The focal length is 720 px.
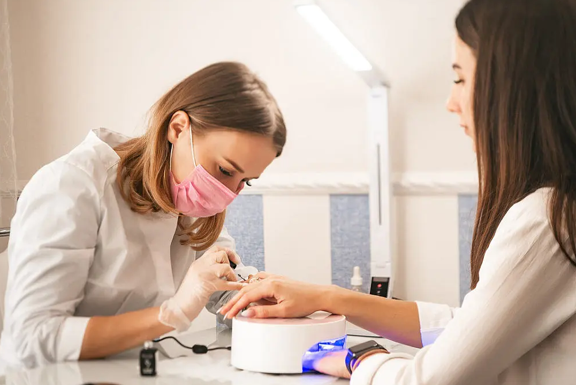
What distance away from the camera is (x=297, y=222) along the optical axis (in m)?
2.48

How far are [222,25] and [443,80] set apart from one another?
32.5 inches

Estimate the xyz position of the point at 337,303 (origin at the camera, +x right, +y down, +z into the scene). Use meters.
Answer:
(0.09, 0.21, 1.36)

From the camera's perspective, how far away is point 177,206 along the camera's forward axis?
149 cm

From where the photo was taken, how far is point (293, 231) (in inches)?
97.7

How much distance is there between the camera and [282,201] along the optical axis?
2498mm

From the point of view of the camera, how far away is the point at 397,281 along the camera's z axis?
235 centimetres

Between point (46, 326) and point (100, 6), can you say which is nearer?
point (46, 326)

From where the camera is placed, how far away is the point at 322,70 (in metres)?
2.41

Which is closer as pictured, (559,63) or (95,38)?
(559,63)

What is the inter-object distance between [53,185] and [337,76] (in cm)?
127

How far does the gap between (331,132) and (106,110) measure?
959mm

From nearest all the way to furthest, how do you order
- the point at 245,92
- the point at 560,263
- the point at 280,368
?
the point at 560,263, the point at 280,368, the point at 245,92

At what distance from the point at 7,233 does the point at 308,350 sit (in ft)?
3.40

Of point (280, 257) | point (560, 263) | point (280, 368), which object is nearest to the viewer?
point (560, 263)

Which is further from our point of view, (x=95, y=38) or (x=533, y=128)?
(x=95, y=38)

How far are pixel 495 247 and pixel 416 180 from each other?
126cm

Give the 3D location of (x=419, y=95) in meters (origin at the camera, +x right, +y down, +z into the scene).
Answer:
(0.41, -0.30, 2.27)

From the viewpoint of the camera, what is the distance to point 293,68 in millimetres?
2453

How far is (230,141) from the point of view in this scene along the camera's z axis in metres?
1.43

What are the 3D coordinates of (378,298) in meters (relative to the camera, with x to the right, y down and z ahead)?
(0.18, 0.21, 1.41)

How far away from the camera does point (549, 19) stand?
3.52 feet

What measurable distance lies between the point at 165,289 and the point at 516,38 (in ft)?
2.80
